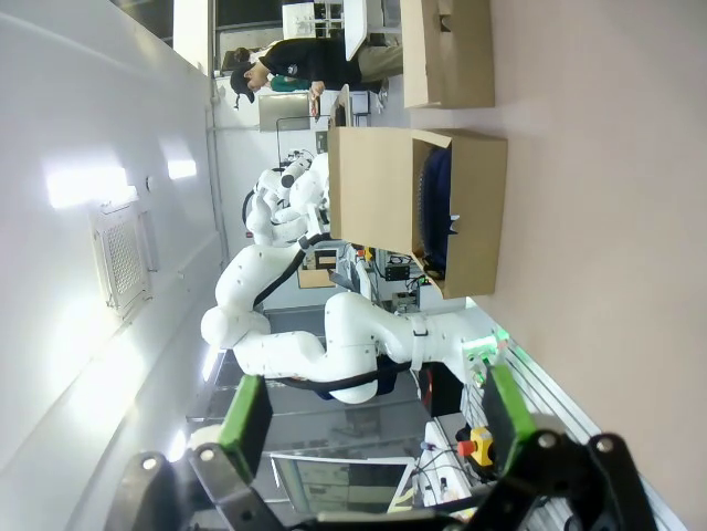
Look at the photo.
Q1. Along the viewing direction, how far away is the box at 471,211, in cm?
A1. 54.9 centimetres.

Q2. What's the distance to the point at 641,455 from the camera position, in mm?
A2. 276 millimetres.

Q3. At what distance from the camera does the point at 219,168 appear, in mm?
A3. 5774 millimetres.

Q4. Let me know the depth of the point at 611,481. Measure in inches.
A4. 2.9 inches.

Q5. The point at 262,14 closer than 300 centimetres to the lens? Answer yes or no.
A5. No.

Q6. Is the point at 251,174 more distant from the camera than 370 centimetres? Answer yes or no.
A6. Yes.

